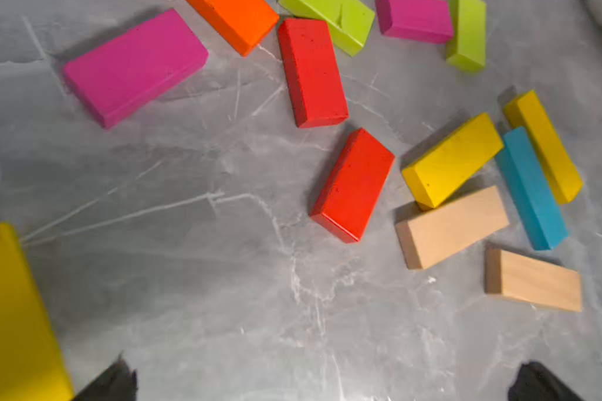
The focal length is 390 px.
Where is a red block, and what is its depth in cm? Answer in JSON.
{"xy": [342, 209], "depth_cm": 22.1}
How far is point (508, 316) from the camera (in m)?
0.28
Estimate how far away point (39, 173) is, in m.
0.17
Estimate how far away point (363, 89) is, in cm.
26.6
